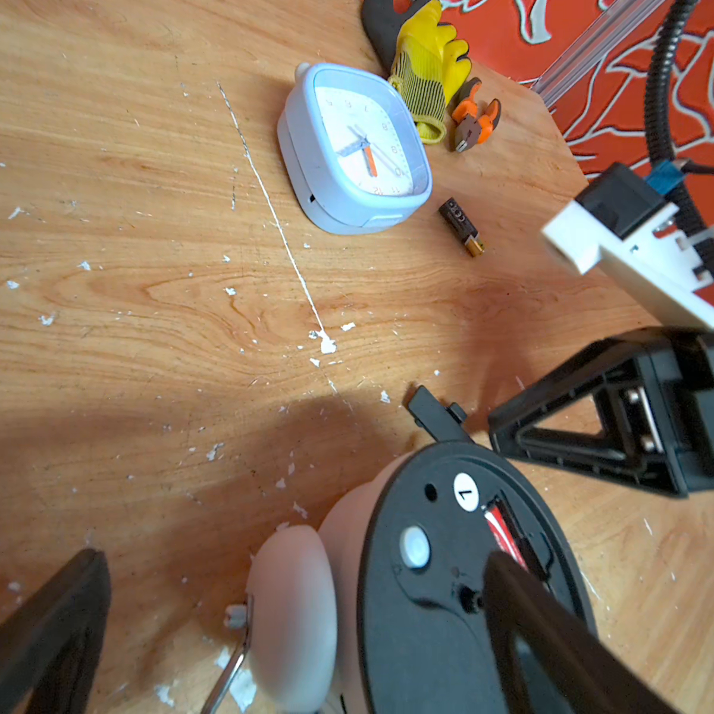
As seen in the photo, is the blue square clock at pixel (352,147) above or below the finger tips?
In the photo, the blue square clock at pixel (352,147) is above the finger tips.
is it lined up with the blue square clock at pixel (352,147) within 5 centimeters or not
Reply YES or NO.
NO
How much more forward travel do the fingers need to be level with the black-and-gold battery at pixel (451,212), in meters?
The black-and-gold battery at pixel (451,212): 0.274 meters.
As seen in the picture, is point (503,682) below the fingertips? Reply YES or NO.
YES.
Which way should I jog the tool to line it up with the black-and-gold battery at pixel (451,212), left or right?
Should be right.
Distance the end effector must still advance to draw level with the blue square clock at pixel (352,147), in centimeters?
Something like 19.9 centimeters.
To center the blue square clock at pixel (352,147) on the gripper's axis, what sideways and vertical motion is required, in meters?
You'd move 0.028 meters right and 0.079 meters up.
